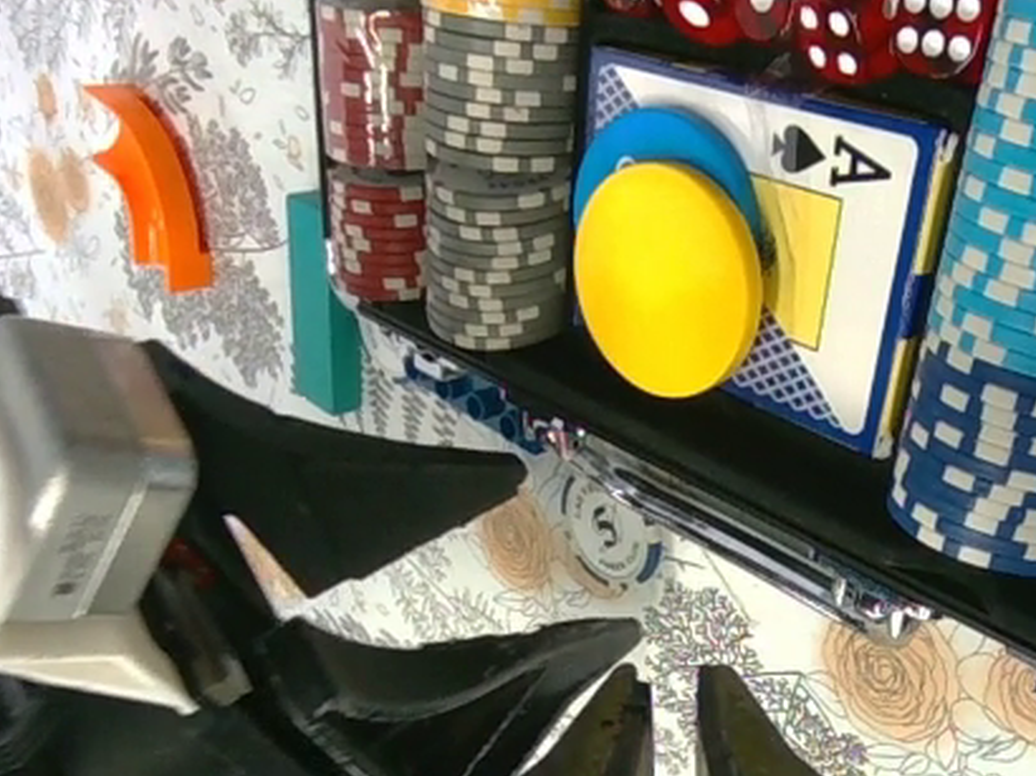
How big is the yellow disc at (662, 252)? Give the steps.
Actual size ≈ 4.9 cm
Edge pixels: (640, 164), (697, 392)
Apparent size = √((697 − 640)² + (392 − 164)²) = 235 px
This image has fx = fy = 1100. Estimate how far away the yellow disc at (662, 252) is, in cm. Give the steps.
Depth = focal length × actual size / apparent size = 1100 × 4.9 / 235 = 22.9 cm
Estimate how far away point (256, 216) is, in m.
0.417
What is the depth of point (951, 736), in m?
0.272
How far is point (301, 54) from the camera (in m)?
0.362
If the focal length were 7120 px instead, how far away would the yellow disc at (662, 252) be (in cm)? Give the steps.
Depth = focal length × actual size / apparent size = 7120 × 4.9 / 235 = 148.5 cm
